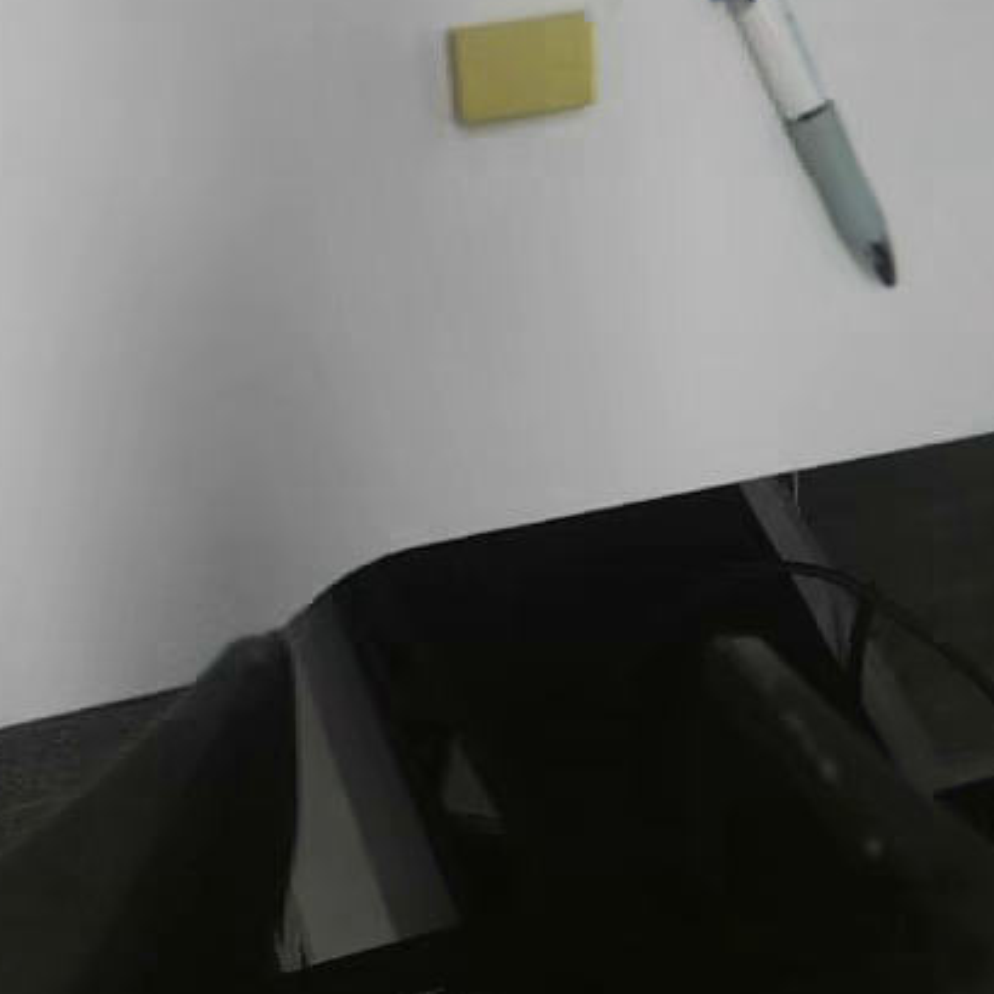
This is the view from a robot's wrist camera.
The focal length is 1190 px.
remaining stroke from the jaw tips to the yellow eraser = 17.7cm
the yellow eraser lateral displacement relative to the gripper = 0.8cm right
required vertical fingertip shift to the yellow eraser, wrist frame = 5.1cm up
